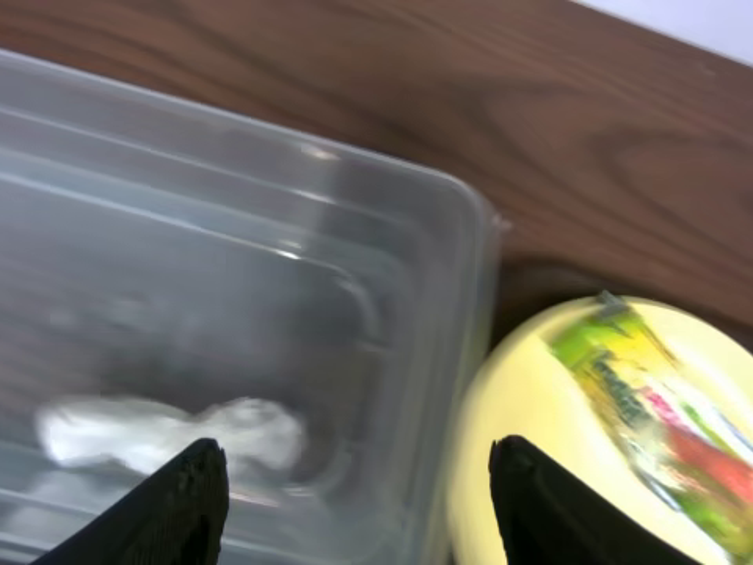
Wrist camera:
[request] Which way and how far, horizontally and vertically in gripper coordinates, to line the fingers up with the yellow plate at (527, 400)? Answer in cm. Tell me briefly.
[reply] The gripper should go 8.3 centimetres right and 8.5 centimetres down.
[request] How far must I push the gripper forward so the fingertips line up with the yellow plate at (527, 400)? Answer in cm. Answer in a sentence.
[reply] For the fingertips to be even with the yellow plate at (527, 400), the arm must advance 12.4 centimetres.
